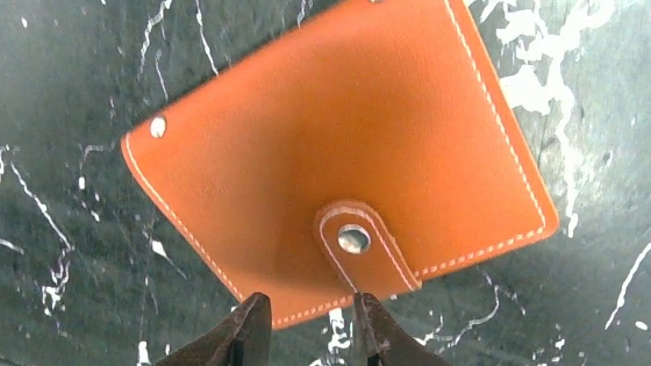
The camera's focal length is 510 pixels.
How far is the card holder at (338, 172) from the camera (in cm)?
15.1
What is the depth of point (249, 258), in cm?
16.3
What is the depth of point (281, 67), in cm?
13.0
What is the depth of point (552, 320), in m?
0.17
